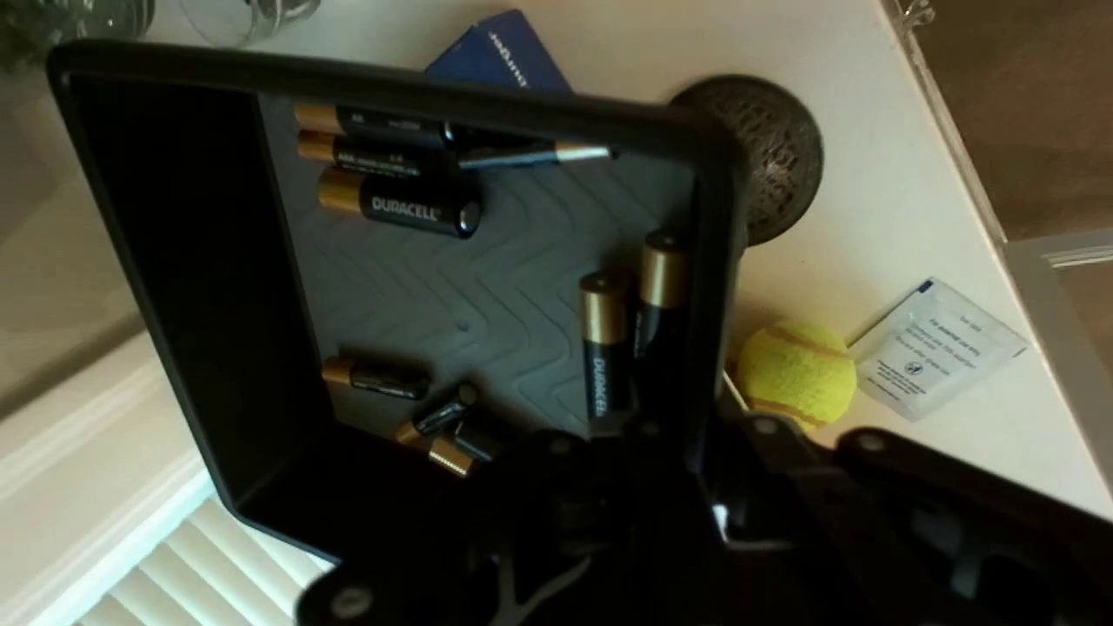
Suppose a straight sweep across the picture passes the tennis ball and then the battery located at (x=427, y=205). Does it end on the left or right side? left
Suppose scene points in front of the lens get negative z values. Which object's z is the maximum of the two, the tennis ball or the battery located at (x=427, y=205)? the battery
If the arm drove the camera straight at either of the white packet located at (x=933, y=349) or the battery located at (x=427, y=205) at the same speed, which would leave more time to stop before impact? the white packet
Where would the white packet located at (x=933, y=349) land, top or bottom, once the image is given a quarter-turn clockwise? bottom
Which direction, right or left in the image, do you nudge the tennis ball to move it nearer the battery located at (x=427, y=205)? left
Does a band rising from the image's bottom edge touch the tennis ball before it touches the battery located at (x=427, y=205)? yes
